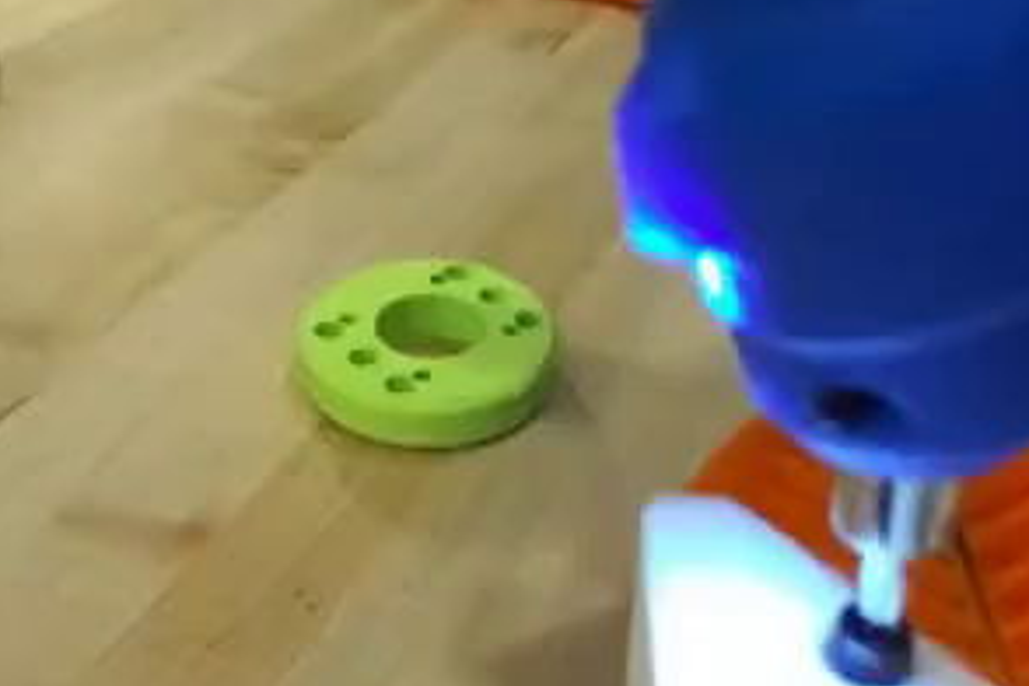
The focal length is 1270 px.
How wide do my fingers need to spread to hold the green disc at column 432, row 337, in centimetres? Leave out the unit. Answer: 8.5
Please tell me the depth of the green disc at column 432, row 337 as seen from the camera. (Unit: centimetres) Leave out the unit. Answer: 45.6
